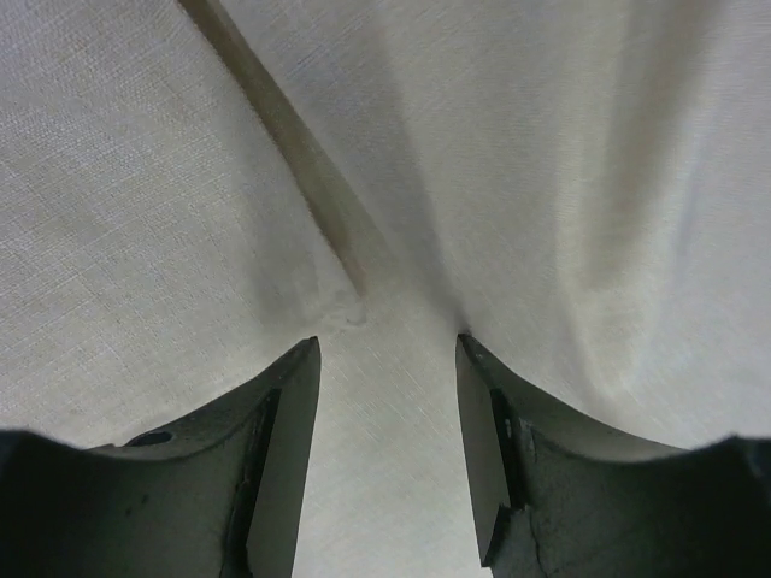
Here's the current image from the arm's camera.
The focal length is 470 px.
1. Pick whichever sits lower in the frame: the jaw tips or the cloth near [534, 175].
the jaw tips
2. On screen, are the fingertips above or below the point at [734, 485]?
above
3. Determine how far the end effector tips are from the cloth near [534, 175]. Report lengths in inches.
3.0 in
